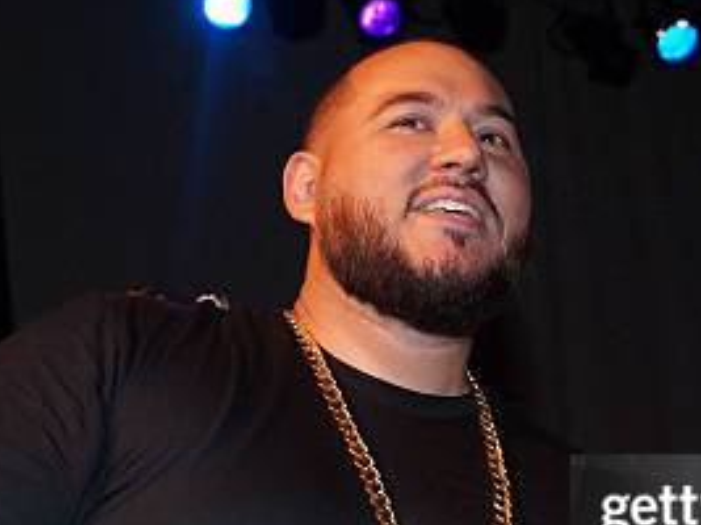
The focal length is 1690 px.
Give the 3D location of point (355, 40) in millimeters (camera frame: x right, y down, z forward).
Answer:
(16, -622, 4795)

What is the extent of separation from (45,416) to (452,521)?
40 cm

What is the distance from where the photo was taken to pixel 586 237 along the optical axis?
16.3 feet

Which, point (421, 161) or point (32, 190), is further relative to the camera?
point (32, 190)

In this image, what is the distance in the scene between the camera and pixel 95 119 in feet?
15.2

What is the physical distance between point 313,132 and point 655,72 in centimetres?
322

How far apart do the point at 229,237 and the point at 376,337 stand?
2.85 metres

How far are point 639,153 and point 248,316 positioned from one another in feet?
11.1

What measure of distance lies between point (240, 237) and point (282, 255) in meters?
0.12

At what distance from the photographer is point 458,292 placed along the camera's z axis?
175 cm

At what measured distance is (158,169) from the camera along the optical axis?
4.63m

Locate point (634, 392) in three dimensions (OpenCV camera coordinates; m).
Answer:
(0.83, 0.38, 4.89)

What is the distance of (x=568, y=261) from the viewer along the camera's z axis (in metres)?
4.93

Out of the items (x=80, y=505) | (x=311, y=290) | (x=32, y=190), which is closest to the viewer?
(x=80, y=505)

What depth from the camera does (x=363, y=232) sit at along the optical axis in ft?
5.90

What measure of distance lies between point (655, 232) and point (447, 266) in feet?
11.0

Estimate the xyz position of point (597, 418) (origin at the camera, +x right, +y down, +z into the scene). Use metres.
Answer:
(0.71, 0.45, 4.85)

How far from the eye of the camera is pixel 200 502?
5.05ft

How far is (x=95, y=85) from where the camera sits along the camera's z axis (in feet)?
15.2

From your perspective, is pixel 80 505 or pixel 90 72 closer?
pixel 80 505

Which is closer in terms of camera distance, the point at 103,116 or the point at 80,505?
the point at 80,505

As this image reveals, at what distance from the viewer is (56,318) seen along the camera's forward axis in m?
1.65

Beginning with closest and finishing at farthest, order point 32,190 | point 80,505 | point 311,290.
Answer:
1. point 80,505
2. point 311,290
3. point 32,190
